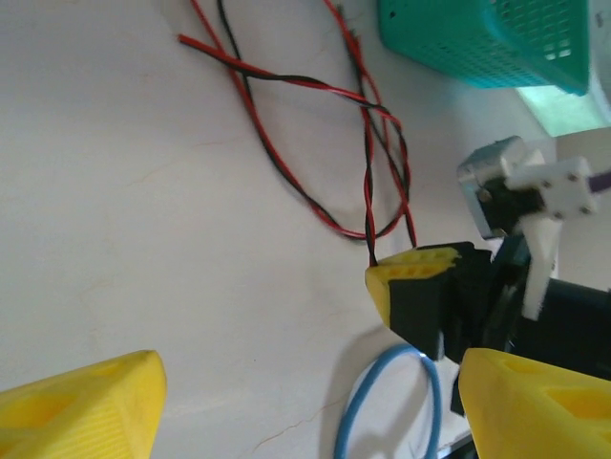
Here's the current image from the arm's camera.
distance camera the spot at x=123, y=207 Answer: 0.191 m.
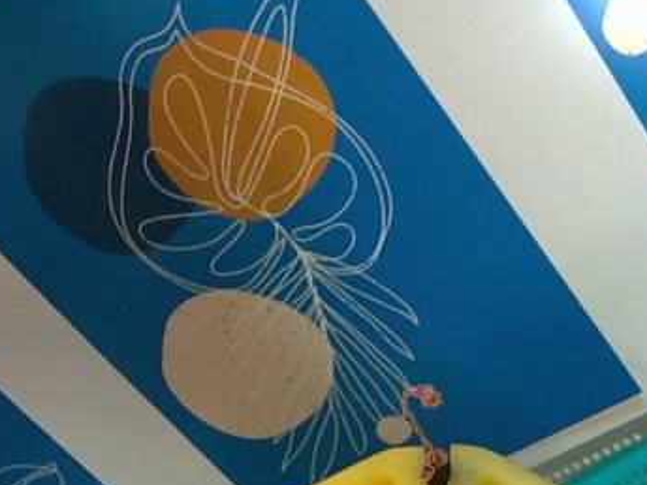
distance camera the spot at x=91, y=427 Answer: 0.805 m.
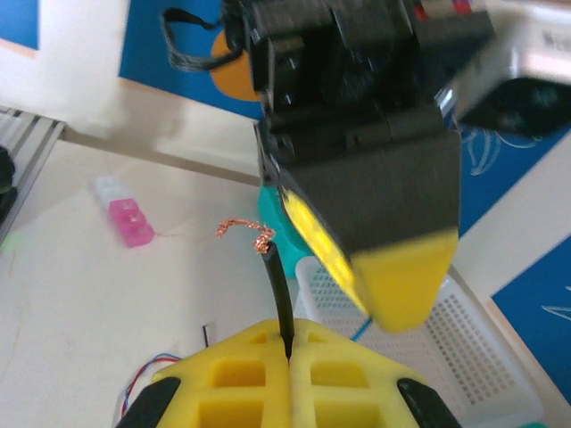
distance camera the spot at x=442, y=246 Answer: 0.105 m.
